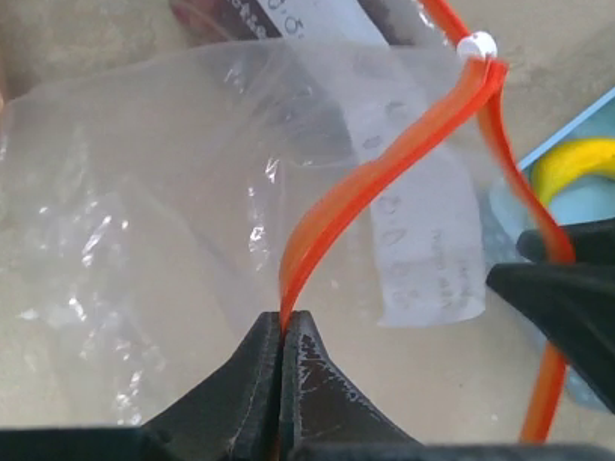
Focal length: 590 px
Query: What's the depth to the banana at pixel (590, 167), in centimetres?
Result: 47.7 cm.
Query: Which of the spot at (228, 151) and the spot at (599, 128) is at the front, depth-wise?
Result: The spot at (228, 151).
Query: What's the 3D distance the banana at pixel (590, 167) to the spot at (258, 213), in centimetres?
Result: 27.6 cm.
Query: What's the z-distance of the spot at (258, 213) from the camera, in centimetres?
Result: 42.9 cm.
